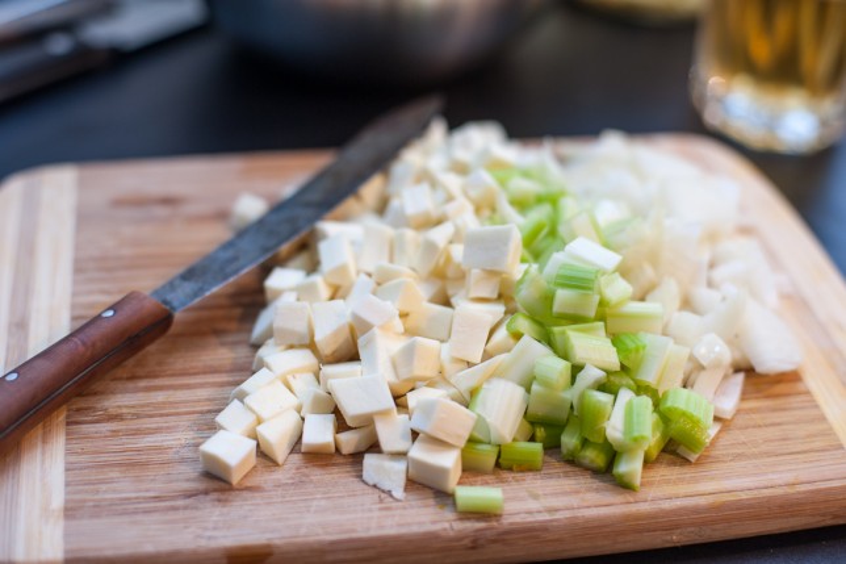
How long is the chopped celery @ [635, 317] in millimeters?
15 mm or so.
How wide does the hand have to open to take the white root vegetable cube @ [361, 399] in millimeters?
About 15 mm.
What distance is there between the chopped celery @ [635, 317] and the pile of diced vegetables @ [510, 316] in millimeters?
approx 33 mm
